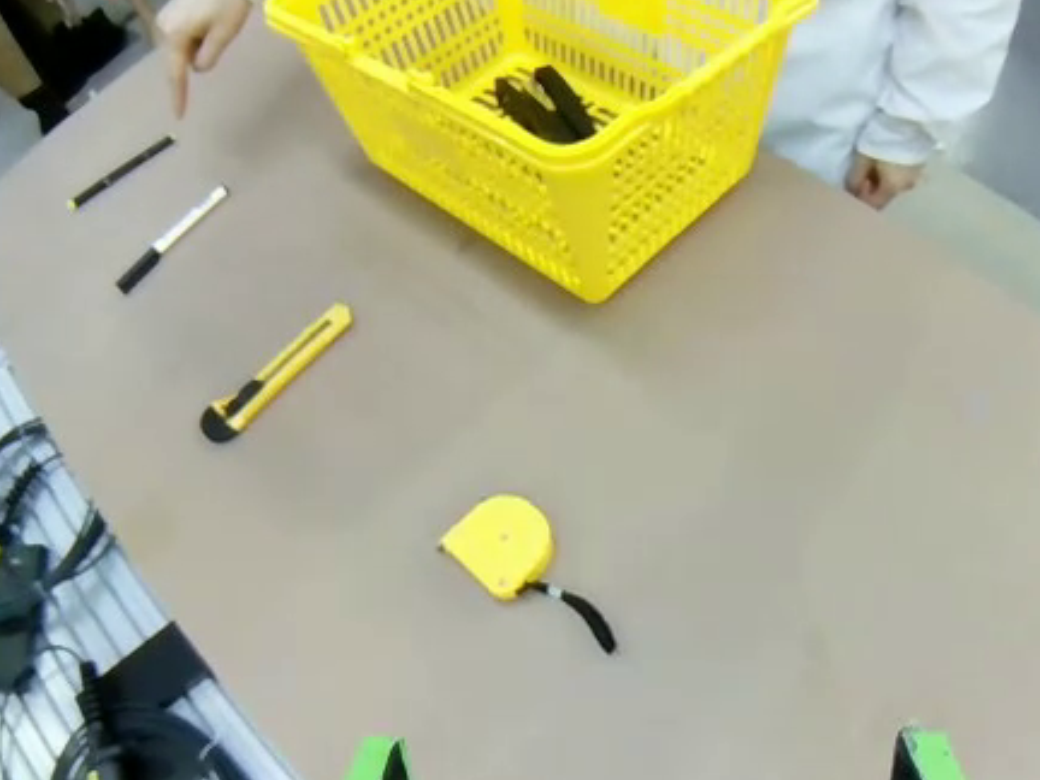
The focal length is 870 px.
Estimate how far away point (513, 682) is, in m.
0.518
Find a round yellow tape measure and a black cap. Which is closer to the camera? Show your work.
Round yellow tape measure: at (497, 545), depth ~ 53.3 cm
Black cap: at (143, 270), depth ~ 68.2 cm
Comparison: 53.3 < 68.2
Closer: round yellow tape measure
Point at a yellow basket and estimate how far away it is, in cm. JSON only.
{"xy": [535, 71], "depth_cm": 70.6}
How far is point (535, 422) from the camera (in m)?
0.595
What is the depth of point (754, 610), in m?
0.531
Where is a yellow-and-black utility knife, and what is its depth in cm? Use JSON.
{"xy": [275, 369], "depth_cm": 61.6}
